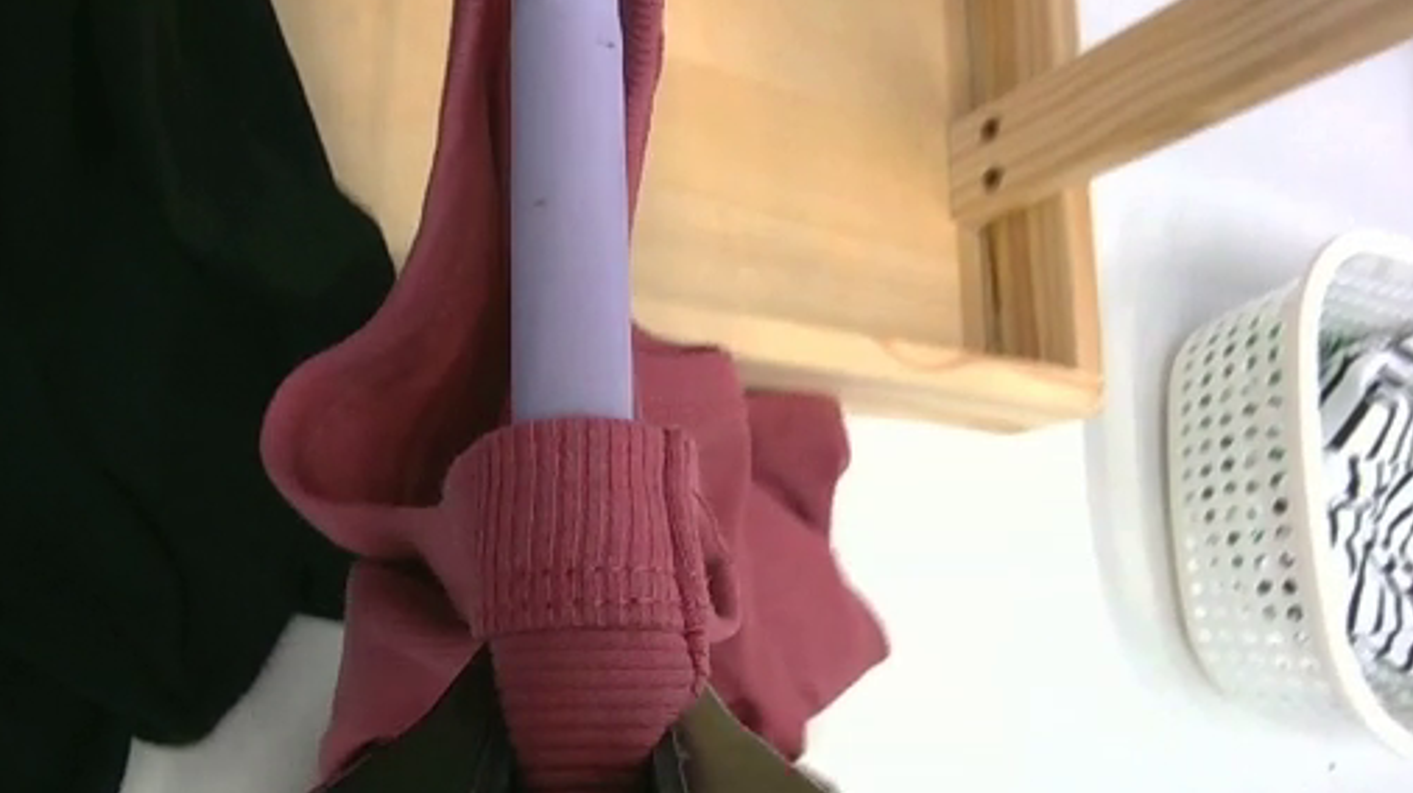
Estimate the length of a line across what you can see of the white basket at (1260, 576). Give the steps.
Physical size ≈ 19.5 cm
Edges: (1311, 266), (1311, 710)
Size in the image = 710 - 266 = 444 px
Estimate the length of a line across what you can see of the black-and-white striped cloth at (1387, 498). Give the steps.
Physical size ≈ 18.3 cm
Edges: (1387, 339), (1387, 682)
Size in the image = 682 - 339 = 343 px
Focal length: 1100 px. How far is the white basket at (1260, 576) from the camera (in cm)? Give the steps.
Depth = focal length * physical size / size in the image = 1100 * 19.5 / 444 = 48.3 cm
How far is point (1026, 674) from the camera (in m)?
0.483
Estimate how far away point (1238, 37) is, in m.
0.378
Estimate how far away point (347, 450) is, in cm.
15.1
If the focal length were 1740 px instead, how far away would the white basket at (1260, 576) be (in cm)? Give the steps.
Depth = focal length * physical size / size in the image = 1740 * 19.5 / 444 = 76.4 cm
